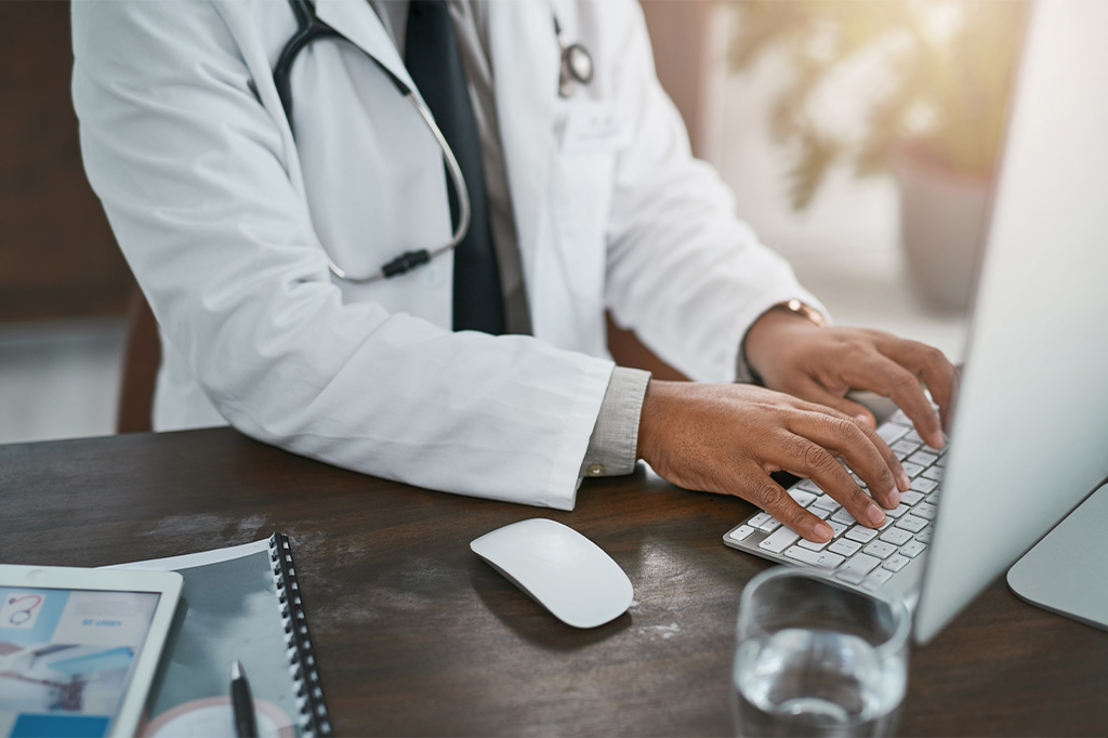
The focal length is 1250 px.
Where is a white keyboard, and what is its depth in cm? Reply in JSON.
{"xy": [859, 540], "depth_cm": 80.9}
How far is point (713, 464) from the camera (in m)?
0.88
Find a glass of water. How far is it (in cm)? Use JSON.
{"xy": [818, 657], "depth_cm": 65.7}
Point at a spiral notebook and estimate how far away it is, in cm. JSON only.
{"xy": [243, 633], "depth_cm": 72.7}
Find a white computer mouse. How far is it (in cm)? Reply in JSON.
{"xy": [558, 570], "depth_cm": 77.4}
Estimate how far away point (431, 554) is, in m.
0.81
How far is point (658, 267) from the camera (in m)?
1.32
